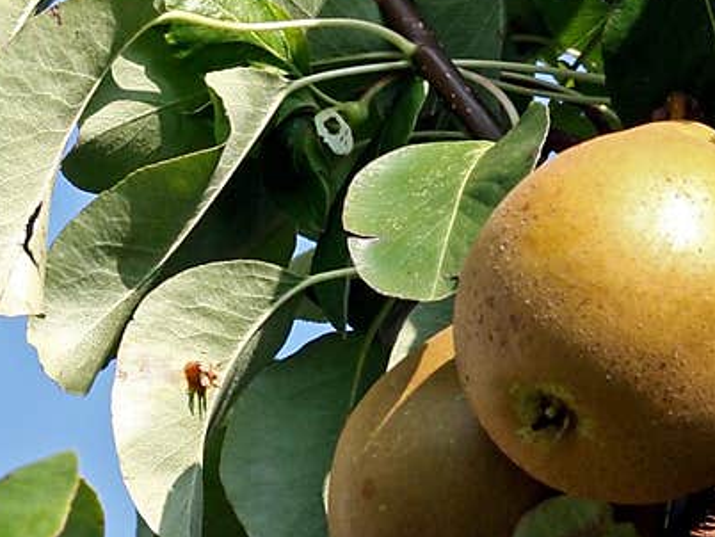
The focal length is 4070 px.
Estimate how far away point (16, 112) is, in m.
0.841
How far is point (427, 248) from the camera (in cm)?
78.3
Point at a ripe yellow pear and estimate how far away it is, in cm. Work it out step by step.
Pixel: (632, 319)
Edge pixels: (577, 491), (692, 127)
Apparent size = √((692 - 577)² + (491 - 127)²) = 382 px
Physical size ≈ 6.9 cm
Distance = focal length · physical size / apparent size = 4070 · 6.9 / 382 = 73.5 cm
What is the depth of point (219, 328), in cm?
83.1
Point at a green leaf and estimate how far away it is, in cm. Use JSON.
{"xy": [29, 143], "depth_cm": 84.1}
